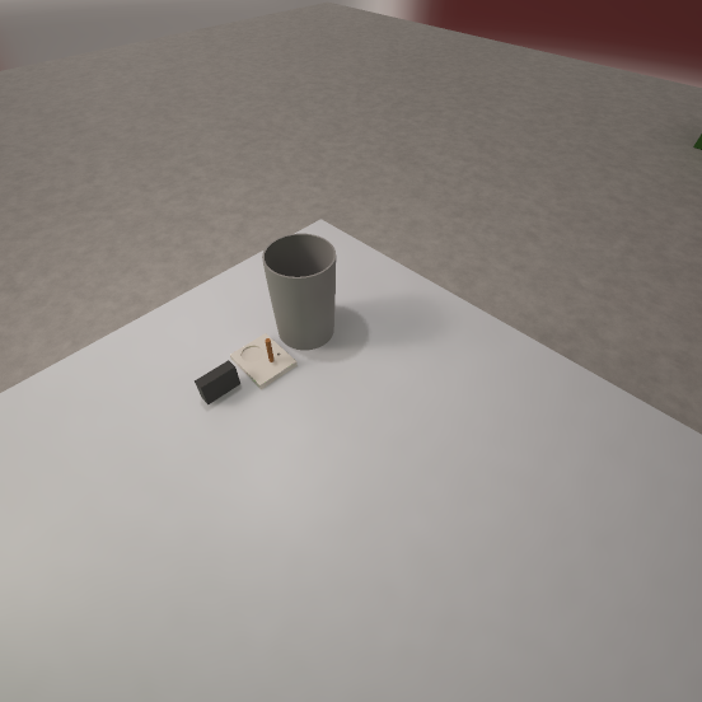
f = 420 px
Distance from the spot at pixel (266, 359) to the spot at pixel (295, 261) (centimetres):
16
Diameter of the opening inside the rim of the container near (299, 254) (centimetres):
10
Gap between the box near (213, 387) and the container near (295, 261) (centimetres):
9
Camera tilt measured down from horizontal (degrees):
49
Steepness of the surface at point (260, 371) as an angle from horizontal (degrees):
1
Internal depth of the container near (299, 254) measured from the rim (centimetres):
14
